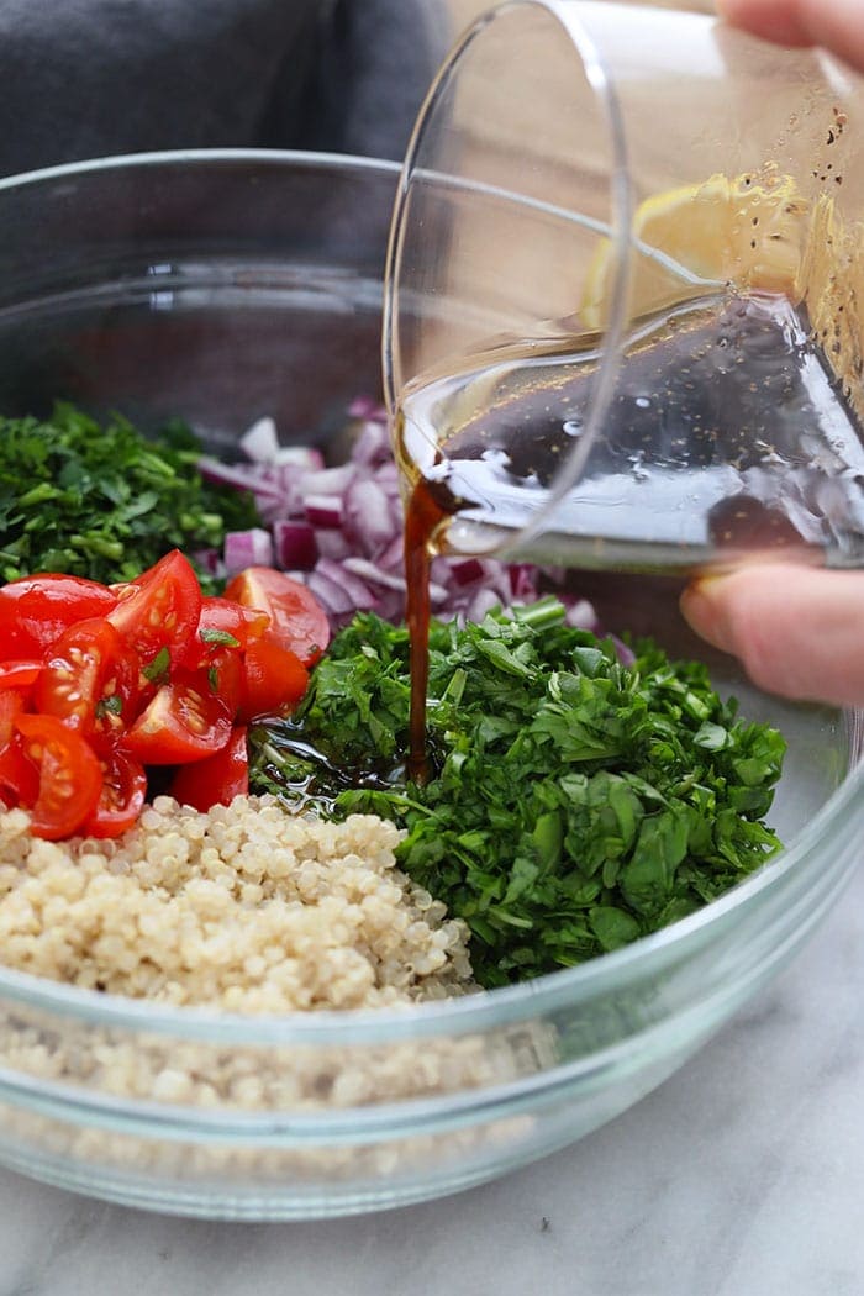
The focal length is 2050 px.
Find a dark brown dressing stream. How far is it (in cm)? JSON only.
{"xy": [419, 614], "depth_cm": 43.4}
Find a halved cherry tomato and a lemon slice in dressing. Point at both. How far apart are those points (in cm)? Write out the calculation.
Halved cherry tomato: at (90, 681), depth ≈ 42.1 cm
Lemon slice in dressing: at (706, 243), depth ≈ 42.0 cm
Offset in the image plane ≈ 15.5 cm
Depth offset = 42.1 − 42.0 = 0.1 cm
Distance = √(offset in the image plane² + depth offset²) = √(15.5² + 0.1²) = 15.5 cm
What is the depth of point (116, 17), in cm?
52.4
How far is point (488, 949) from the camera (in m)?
0.424
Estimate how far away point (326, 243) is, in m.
0.550
